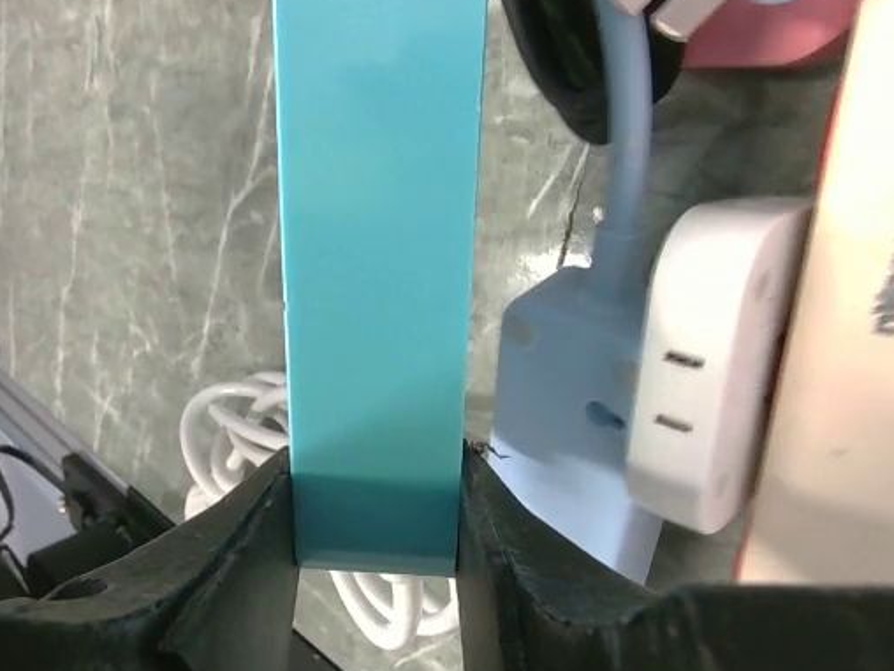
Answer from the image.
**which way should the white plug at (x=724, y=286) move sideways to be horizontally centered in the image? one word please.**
left

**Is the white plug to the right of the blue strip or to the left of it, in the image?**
right

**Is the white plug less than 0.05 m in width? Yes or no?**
yes

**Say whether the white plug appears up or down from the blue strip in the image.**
down

